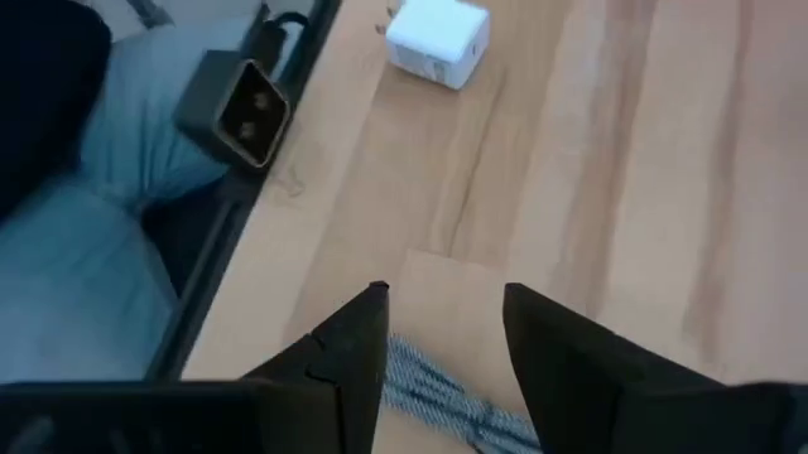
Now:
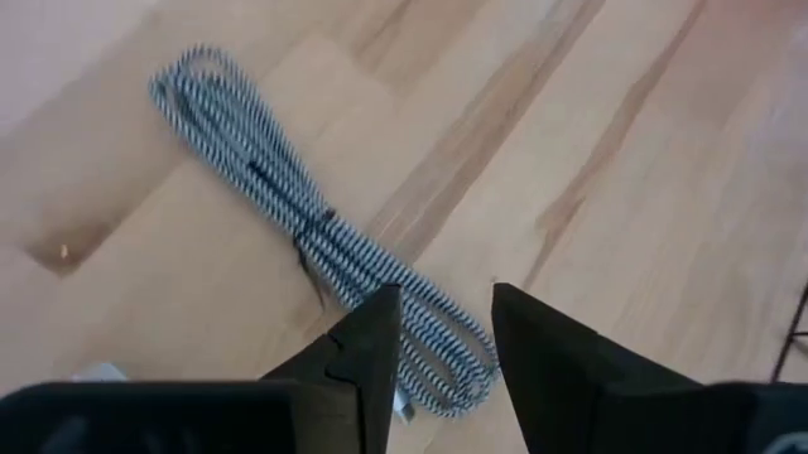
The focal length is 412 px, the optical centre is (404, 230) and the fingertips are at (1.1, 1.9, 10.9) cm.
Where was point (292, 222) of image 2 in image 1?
[463, 429]
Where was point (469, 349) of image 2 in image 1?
out of view
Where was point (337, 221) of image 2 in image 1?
[496, 412]
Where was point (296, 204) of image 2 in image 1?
[459, 412]
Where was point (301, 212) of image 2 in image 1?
[466, 417]
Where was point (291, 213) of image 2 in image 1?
[459, 422]
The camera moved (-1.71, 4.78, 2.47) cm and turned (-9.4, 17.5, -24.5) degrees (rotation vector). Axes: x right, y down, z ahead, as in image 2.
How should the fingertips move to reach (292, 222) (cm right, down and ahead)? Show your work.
Same point in image 1: (463, 429)
Lens distortion: small
Without the rotation = (463, 429) rotated by (9.4, -17.5, 24.5) degrees = (268, 337)
Disparity in y = 337 - 222 = 115 px
Pixels from centre = 337 - 230 = 107 px
Depth = (focal length * move down - pixels from centre * move ahead) / disparity = (412 * 4.78 - 107 * 2.47) / 115 = (1969.36 - 264.29) / 115 = 1705.07 / 115 = 14.8 cm
Right of the camera = (x - centre x) * depth / focal length = (292 - 404) * 14.8 / 412 = -4.0 cm
Down from the camera = (y - centre y) * depth / focal length = (222 - 230) * 14.8 / 412 = -0.3 cm
From the fingertips = (right, down, depth) - fingertips = (-4.0, -0.3, 14.8) - (1.1, 1.9, 10.9) = (-5.1, -2.2, 3.9) cm
Between the fingers? no
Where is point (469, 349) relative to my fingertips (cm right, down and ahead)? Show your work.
Same point in image 1: out of view, so can't triangulate
Depth: about 16.3 cm
Right of the camera = (x - centre x) * depth / focal length = (469 - 404) * 16.3 / 412 = 2.6 cm
Down from the camera = (y - centre y) * depth / focal length = (349 - 230) * 16.3 / 412 = 4.7 cm
From the fingertips = (right, down, depth) - fingertips = (2.6, 4.7, 16.3) - (1.1, 1.9, 10.9) = (1.5, 2.8, 5.4) cm
Between the fingers? no
